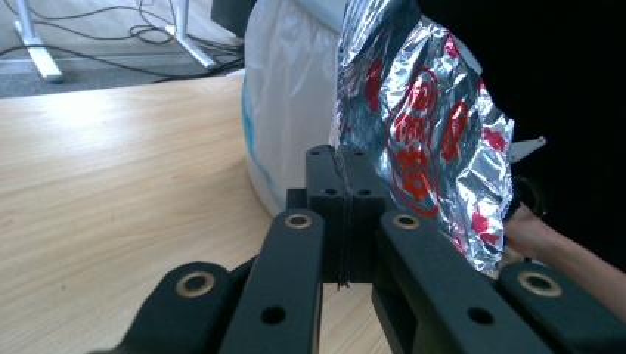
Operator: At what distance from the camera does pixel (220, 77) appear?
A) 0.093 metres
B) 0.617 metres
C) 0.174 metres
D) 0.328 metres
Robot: B
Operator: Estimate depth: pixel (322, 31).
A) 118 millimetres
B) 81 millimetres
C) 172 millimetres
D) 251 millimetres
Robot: D
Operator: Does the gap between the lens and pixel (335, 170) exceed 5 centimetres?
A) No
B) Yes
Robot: B
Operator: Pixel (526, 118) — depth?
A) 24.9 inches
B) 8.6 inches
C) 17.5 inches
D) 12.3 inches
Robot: C
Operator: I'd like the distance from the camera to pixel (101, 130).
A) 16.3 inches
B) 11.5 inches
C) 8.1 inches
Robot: A
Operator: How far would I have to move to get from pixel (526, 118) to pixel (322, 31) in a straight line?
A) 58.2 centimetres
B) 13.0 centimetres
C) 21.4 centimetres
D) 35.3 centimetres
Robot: D
